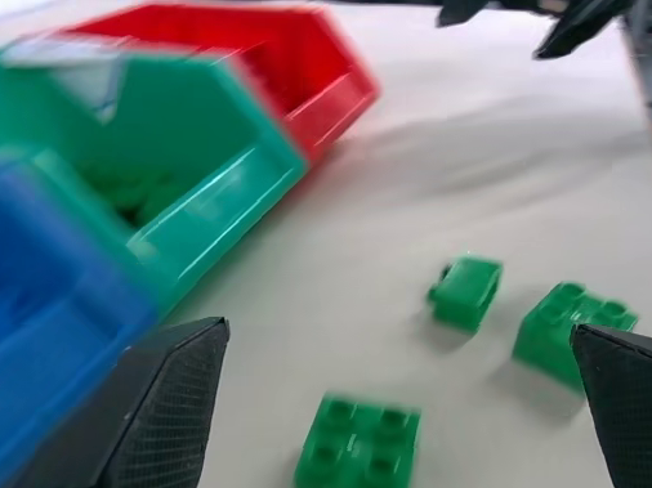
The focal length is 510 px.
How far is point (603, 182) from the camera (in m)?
0.30
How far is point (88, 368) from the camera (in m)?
0.15
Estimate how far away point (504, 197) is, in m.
0.29
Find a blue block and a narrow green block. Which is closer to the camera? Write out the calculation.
Blue block: pixel (48, 310), depth ≈ 14.9 cm
Narrow green block: pixel (463, 294), depth ≈ 20.5 cm
Comparison: 14.9 < 20.5
Closer: blue block
